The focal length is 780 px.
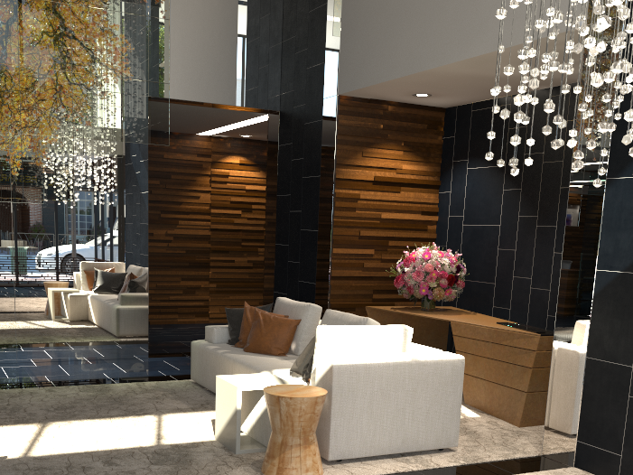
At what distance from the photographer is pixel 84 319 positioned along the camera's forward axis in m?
8.30

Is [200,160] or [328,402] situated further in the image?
[200,160]

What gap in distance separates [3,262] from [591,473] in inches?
234

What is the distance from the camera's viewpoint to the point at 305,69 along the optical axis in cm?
877

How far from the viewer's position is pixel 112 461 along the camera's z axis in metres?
4.68

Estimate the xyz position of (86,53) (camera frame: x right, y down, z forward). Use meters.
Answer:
(-2.08, -1.62, 7.41)

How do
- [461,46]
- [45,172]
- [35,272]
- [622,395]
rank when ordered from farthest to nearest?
[35,272] > [45,172] > [461,46] > [622,395]

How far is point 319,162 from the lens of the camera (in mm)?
8411

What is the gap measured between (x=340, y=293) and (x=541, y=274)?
6.70 feet

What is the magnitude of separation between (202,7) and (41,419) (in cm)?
501

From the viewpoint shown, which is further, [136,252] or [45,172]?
[136,252]

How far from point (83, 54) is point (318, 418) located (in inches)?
174

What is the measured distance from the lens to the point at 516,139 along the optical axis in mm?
3609

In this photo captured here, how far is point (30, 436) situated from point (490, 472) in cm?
312

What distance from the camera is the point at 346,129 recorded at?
8154 millimetres

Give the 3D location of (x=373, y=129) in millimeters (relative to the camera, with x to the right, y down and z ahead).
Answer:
(575, -1067, 8303)

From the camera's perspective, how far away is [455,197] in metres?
8.44

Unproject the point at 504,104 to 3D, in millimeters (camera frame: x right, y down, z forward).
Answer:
(1789, -1234, 7861)

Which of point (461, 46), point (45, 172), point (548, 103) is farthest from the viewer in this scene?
point (45, 172)

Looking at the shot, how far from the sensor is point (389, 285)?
27.7 feet

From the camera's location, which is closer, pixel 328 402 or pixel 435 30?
pixel 328 402

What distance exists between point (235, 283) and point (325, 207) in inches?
170

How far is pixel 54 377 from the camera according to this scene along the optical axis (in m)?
7.34
